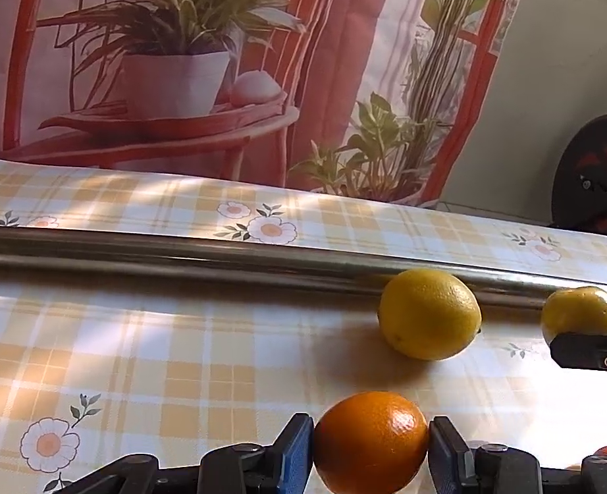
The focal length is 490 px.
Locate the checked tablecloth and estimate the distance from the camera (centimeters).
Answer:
(114, 365), 24.9 centimeters

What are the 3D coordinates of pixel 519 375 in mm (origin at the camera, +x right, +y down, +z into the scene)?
(143, 83, 297)

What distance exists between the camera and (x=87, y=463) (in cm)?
19.9

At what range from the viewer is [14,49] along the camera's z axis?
1.364 ft

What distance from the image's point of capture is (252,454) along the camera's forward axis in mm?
105

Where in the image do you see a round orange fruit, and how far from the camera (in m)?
(371, 445), 0.126 m

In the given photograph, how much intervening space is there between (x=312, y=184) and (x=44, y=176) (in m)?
0.512

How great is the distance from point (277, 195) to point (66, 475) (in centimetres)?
29.9

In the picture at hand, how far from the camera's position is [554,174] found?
1.487m

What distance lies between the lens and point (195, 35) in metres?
0.540

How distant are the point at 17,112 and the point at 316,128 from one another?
46.4 cm

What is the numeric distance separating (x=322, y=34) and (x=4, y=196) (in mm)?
482

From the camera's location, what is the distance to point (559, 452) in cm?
24.6

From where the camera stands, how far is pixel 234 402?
9.67 inches

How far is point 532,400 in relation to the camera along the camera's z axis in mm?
279

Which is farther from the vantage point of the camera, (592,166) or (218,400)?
(592,166)

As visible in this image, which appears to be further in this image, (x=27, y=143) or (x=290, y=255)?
(x=27, y=143)

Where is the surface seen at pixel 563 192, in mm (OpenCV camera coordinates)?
(780, -184, 1345)

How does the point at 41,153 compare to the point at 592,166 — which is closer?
the point at 41,153
